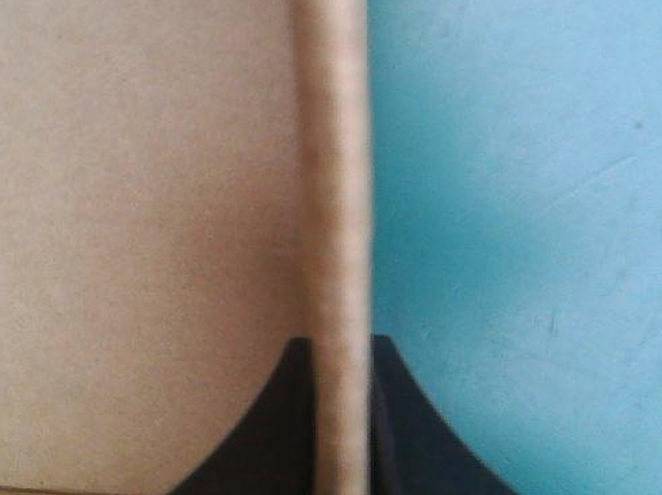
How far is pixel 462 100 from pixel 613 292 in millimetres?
63

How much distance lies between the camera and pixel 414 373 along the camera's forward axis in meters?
0.18

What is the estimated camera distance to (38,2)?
0.16 metres

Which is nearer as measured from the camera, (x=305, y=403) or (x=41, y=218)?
(x=305, y=403)

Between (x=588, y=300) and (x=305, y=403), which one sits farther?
(x=588, y=300)

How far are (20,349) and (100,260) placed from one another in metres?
0.04

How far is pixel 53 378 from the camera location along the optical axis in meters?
0.18

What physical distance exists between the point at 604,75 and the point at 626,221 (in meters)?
0.04

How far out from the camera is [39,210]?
0.17 m

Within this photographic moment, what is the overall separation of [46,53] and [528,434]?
15.9 cm

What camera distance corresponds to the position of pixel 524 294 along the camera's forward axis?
0.573 feet

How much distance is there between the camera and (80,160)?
16.8 cm

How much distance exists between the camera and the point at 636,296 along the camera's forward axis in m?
0.17

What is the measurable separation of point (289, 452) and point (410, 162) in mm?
101

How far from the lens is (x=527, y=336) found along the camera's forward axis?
17.7 cm

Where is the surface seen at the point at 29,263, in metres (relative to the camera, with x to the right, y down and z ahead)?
(-0.079, 0.004, 0.177)

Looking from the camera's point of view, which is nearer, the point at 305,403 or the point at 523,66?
the point at 305,403

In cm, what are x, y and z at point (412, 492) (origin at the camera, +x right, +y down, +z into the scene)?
(0.9, 2.6, 7.4)

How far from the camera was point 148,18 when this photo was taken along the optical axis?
0.16 m

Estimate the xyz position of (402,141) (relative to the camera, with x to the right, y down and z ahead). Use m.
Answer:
(0.018, -0.027, 0.167)

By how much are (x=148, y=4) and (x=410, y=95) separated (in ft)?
0.22
